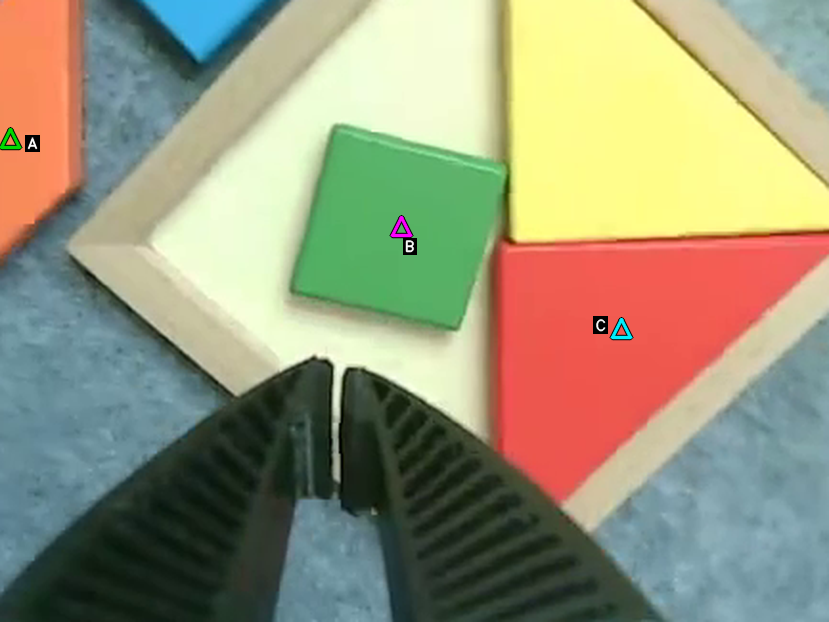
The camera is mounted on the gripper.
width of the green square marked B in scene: 3.6 centimetres
